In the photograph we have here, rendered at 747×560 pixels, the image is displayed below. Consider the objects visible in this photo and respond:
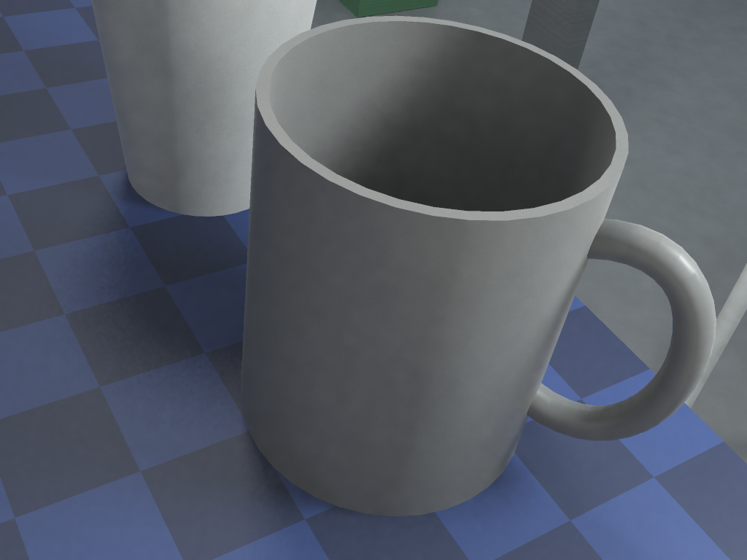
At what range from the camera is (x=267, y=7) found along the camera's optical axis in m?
0.283

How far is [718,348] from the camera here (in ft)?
4.139

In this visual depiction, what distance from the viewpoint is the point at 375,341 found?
21.0 centimetres

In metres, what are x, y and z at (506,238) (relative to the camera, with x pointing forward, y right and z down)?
(0.189, 0.028, -0.009)

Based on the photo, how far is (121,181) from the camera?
0.351 m

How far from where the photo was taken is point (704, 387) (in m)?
1.579

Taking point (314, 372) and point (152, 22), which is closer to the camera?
point (314, 372)

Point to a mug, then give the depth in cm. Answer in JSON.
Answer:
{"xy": [427, 298], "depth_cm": 19.9}

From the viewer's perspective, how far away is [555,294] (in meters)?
0.213

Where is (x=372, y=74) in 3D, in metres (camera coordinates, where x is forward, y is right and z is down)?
(0.255, 0.000, -0.058)

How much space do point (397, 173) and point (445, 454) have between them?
9.1 centimetres

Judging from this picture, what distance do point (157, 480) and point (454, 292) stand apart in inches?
4.34

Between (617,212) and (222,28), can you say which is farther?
(617,212)

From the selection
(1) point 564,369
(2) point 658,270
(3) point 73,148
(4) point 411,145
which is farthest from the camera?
(3) point 73,148

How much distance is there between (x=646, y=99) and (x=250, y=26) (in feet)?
7.252

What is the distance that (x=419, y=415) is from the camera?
225 millimetres

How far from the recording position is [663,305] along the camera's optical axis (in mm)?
1728

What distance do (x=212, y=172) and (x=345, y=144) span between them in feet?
0.251
